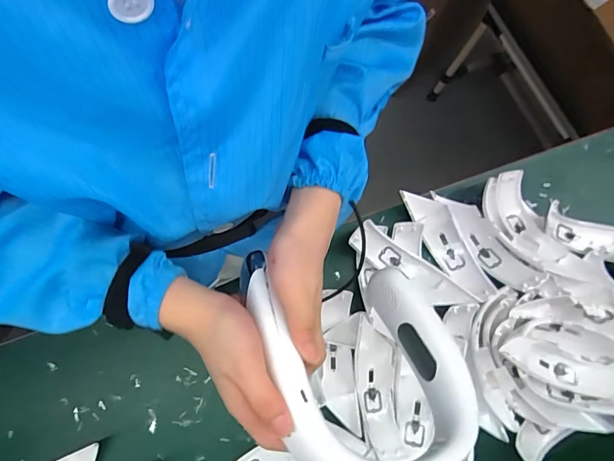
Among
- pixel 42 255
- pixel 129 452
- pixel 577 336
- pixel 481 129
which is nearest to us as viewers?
pixel 42 255

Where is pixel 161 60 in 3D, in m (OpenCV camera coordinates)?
(-0.077, -0.089, 0.208)

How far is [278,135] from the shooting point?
11.05 inches

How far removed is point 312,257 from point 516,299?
39.1 cm

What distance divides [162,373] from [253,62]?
46.3 centimetres

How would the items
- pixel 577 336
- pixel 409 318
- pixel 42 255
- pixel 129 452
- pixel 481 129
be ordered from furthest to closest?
pixel 481 129
pixel 577 336
pixel 129 452
pixel 409 318
pixel 42 255

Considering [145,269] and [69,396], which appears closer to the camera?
[145,269]

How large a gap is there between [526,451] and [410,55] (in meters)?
0.499

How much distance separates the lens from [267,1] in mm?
200

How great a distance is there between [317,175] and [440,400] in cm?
22.4

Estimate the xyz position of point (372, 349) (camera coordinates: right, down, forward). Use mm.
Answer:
(85, 164, 551)

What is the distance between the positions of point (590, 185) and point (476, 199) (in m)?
0.187

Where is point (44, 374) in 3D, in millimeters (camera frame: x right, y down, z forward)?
(-373, 203, 508)

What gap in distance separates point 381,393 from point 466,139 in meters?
1.286

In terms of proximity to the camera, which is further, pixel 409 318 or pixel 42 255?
pixel 409 318

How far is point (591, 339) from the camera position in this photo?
568mm

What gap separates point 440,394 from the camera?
36.2 centimetres

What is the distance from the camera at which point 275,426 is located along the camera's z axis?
0.260 m

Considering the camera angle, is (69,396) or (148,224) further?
(69,396)

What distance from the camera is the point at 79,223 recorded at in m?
0.271

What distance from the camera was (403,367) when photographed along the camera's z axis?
21.55 inches

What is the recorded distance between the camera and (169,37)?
20.1 cm

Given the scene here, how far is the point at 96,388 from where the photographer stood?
51.4cm
